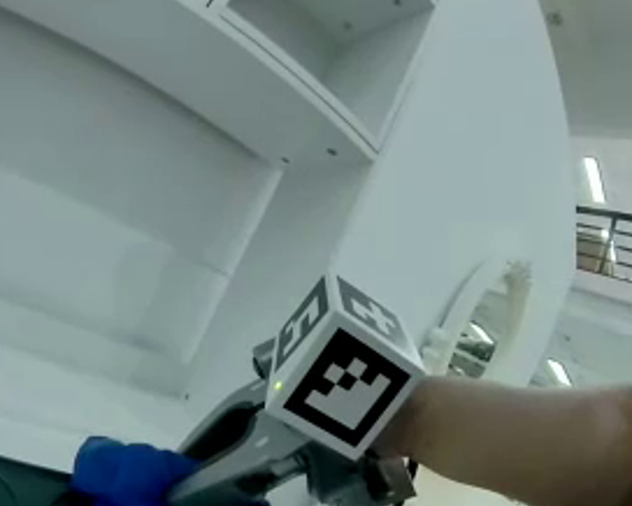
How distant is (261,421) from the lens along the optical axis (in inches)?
8.19

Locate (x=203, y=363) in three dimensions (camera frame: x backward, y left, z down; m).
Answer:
(-0.595, 0.203, 0.200)

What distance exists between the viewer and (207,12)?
1.146 ft

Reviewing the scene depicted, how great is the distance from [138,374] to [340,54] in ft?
2.446

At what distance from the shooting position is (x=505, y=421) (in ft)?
0.647

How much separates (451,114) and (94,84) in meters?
0.896

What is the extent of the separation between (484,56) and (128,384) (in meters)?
1.349

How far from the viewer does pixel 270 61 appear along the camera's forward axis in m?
0.398

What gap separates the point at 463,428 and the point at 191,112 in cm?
61.3

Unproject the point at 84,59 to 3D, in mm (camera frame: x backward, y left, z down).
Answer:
(-476, 347, -336)

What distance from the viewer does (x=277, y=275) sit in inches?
22.13

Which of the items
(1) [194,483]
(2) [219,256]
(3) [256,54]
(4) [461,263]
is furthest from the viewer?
(4) [461,263]

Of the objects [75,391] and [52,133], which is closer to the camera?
[75,391]

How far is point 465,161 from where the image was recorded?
3.519 ft

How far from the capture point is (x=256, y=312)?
55.5cm

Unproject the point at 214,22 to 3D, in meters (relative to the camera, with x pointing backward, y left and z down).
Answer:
(-0.354, 0.096, -0.256)

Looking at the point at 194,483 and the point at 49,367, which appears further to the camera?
the point at 49,367

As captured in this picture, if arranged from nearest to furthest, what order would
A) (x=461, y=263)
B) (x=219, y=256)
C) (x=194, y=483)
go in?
(x=194, y=483)
(x=219, y=256)
(x=461, y=263)

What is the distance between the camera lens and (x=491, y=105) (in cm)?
113.1

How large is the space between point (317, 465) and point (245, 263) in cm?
49.6

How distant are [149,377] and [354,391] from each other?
0.532m

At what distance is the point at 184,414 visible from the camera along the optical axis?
54.1 centimetres
